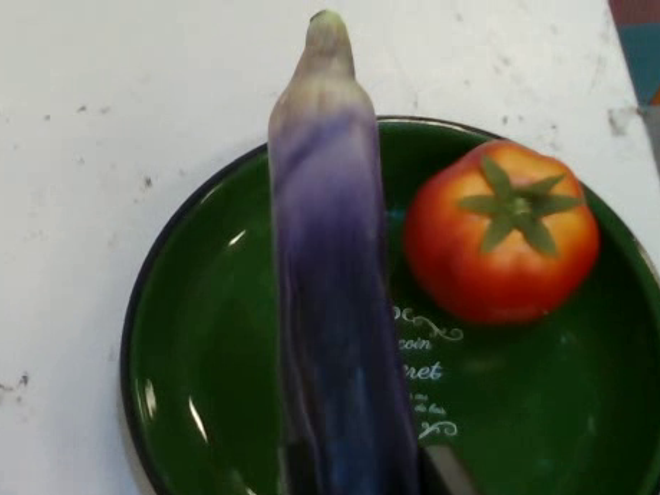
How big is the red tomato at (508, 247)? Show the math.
True size ≈ 7.0 cm
Endpoints: (453, 164), (550, 310)
Size in pixels = √((550 − 453)² + (310 − 164)²) = 175 px
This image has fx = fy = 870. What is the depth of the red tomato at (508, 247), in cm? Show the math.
Distance from the camera = focal length × true size ÷ size in pixels = 870 × 7.0 ÷ 175 = 34.8 cm
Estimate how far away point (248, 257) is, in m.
0.403
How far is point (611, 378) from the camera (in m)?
0.370
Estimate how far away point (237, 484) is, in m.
0.365
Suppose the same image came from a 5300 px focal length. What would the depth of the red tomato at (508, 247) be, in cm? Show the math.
Distance from the camera = focal length × true size ÷ size in pixels = 5300 × 7.0 ÷ 175 = 212.0 cm
